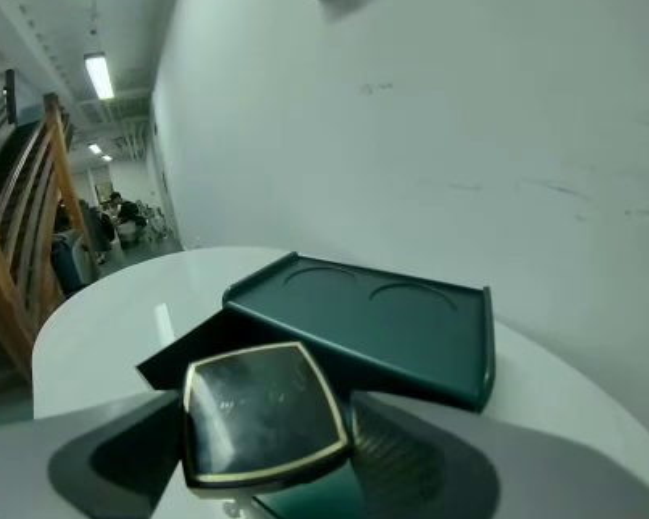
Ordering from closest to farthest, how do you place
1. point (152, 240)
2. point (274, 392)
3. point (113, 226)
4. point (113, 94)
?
point (274, 392)
point (113, 94)
point (113, 226)
point (152, 240)

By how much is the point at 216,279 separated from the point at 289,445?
1.429 ft

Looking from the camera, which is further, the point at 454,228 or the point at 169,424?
the point at 454,228

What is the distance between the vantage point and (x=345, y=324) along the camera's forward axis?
207 mm

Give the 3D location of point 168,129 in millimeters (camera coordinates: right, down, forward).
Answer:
(-1393, -1264, 1830)

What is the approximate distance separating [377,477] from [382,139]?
42.2cm

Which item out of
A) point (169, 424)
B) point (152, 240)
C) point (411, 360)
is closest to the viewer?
point (169, 424)

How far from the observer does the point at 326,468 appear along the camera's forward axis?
0.228 feet

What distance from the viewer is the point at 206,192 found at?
1256mm

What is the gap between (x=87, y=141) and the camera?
2745mm

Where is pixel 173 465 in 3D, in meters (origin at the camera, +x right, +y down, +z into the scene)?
(-0.051, 0.076, 0.059)

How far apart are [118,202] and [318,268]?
14.530 ft

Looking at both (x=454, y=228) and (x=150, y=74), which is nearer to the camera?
(x=454, y=228)

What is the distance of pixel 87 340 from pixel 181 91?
161.3 cm

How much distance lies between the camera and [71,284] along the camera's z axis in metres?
1.500

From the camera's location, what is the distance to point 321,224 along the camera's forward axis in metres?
0.561

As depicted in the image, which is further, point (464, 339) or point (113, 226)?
point (113, 226)

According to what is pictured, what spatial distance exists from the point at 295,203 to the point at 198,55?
97.0cm

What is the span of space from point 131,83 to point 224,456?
13.882 feet

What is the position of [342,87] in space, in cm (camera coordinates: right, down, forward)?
(4.5, -31.1, 40.5)

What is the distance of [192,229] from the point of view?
1.955m

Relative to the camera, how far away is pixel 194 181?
144.0 centimetres

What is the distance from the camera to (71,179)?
1.782 m
